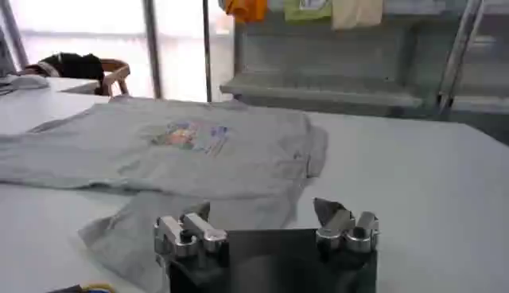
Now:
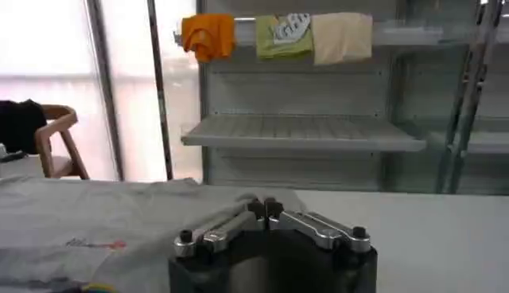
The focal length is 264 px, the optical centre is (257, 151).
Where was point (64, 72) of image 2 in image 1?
[117, 29]
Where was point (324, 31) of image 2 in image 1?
[341, 0]
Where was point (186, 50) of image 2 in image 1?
[227, 13]
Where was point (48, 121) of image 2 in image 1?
[106, 72]
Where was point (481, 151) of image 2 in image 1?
[469, 110]
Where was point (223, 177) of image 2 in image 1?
hidden
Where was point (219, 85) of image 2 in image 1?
[251, 45]
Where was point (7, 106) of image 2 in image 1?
[74, 58]
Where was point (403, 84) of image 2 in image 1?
[414, 50]
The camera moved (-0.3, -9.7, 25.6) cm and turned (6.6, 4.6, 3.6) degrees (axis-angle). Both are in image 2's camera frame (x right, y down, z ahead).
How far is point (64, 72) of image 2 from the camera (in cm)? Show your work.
In image 1: (117, 29)
Lens distortion: small
With the camera's turn undone = (117, 29) rotated by (-6.6, -4.6, -3.6) degrees = (89, 69)
Shift in x = 89 - 64 = 25 px
Pixels from centre = 89 - 257 = -168 px
Depth = (focal length · move right - pixels from centre · move ahead) / shift = (264 · (-0.3) - (-168) · 25.6) / 25 = (-79.2 - (-4300.8)) / 25 = 4221.6 / 25 = 168.9 cm
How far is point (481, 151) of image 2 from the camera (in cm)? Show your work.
In image 1: (469, 110)
Lens distortion: small
With the camera's turn undone = (469, 110) rotated by (-6.6, -4.6, -3.6) degrees = (432, 131)
Shift in x = 432 - 481 = -49 px
Pixels from centre = 432 - 257 = 175 px
Depth = (focal length · move right - pixels from centre · move ahead) / shift = (264 · (-0.3) - 175 · 25.6) / (-49) = (-79.2 - 4480) / (-49) = -4559.2 / (-49) = 93.0 cm
